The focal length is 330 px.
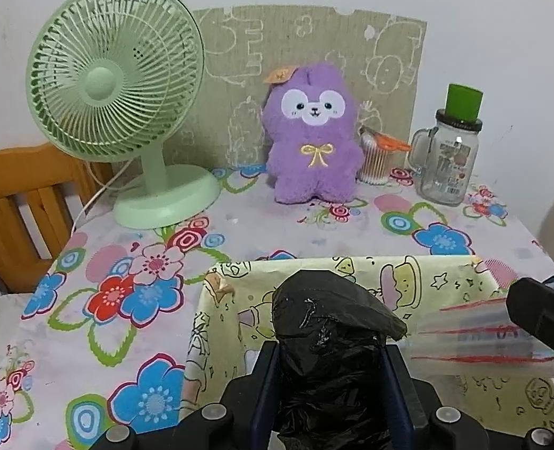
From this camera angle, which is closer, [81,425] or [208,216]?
[81,425]

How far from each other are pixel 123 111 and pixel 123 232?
181 millimetres

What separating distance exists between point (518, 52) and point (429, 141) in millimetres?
304

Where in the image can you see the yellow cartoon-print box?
[213, 321]

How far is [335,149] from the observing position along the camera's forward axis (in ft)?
1.429

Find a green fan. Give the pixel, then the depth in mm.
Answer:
(112, 92), 288 mm

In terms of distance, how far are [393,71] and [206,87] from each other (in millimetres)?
309

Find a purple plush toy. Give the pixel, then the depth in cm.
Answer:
(310, 135), 43.3 cm

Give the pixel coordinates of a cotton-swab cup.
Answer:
[374, 158]

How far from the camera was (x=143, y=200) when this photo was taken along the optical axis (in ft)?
1.478

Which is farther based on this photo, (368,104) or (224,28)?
(368,104)

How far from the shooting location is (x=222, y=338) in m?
0.195

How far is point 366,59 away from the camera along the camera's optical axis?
1.564 feet

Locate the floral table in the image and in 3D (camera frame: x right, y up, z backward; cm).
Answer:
[112,294], at (-18.6, -7.1, -32.6)

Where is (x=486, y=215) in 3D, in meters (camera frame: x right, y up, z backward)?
(0.324, 0.023, -0.436)

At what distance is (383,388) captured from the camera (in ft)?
0.299

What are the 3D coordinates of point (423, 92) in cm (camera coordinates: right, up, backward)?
(24.6, 24.2, -50.1)

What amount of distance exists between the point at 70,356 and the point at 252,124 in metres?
0.440

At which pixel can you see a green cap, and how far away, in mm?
(463,103), 380 mm

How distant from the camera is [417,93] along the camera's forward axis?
1.651 ft

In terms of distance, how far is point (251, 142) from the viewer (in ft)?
1.842

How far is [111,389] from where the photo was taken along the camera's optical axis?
23.0 centimetres

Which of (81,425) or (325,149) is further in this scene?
(325,149)
